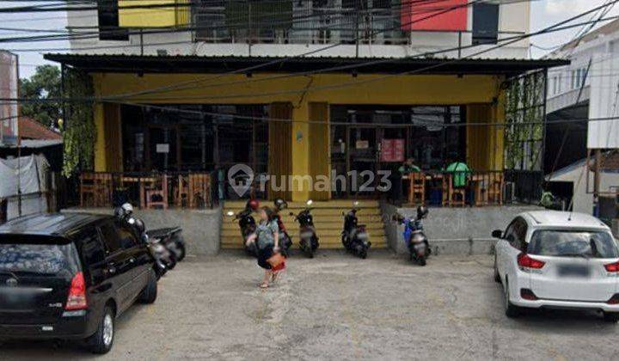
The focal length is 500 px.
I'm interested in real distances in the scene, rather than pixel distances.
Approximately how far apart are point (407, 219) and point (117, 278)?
7369 mm

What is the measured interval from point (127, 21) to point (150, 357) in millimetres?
11021

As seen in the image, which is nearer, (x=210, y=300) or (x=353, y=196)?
(x=210, y=300)

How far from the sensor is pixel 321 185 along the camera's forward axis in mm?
15016

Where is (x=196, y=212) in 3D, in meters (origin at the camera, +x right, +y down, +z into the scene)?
(-2.75, 0.79, 12.28)

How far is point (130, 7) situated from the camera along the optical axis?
8.98m

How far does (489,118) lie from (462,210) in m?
3.94

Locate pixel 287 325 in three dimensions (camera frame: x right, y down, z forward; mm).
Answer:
(-319, 2110, 7340)

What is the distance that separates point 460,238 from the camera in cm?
1270

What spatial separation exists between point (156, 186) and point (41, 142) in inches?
292

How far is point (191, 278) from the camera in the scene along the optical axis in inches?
400

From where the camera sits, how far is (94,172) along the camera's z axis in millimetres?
13102

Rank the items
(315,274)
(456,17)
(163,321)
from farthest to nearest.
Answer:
1. (456,17)
2. (315,274)
3. (163,321)

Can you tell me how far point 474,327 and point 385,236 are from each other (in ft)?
20.4

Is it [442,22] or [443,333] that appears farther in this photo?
[442,22]

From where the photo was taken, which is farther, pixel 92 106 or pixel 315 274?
pixel 92 106

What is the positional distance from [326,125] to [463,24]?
5003mm

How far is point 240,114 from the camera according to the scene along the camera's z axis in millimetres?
15164

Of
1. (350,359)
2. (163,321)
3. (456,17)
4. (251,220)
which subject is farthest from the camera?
(456,17)

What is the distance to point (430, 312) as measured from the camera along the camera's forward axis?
8.00 meters

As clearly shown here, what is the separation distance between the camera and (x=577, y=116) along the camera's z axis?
21.7 metres

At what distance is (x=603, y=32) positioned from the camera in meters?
28.6

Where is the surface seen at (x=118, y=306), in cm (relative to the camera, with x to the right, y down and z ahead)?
(-246, 162, 648)
